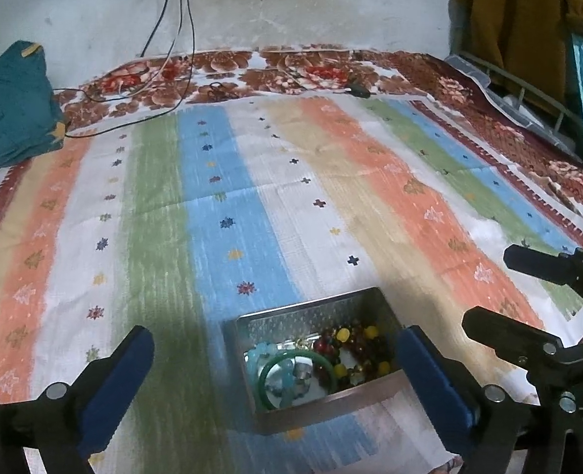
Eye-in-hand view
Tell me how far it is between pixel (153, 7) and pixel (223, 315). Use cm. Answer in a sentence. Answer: My estimate is 101.5 centimetres.
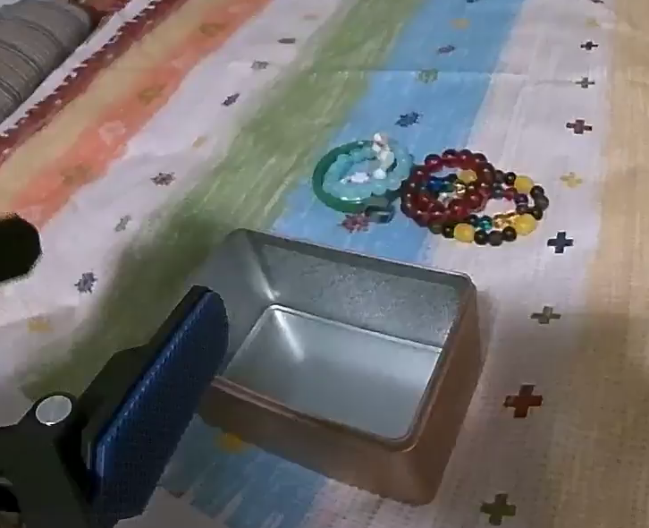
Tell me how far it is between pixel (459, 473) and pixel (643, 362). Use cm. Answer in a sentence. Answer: My estimate is 11.1 centimetres.
